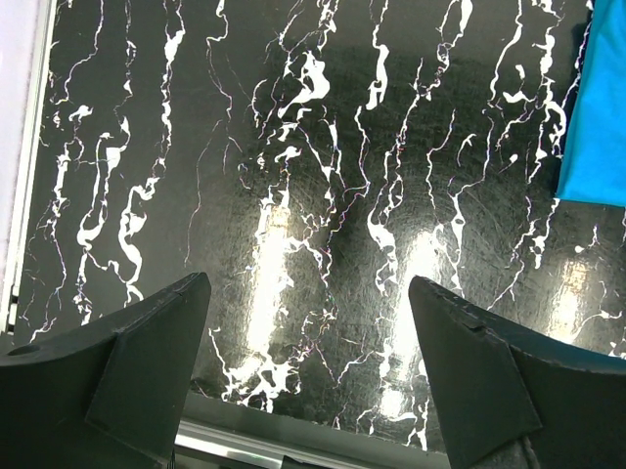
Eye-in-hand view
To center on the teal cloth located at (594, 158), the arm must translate right.
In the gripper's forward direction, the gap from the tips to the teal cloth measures 15.5 centimeters.
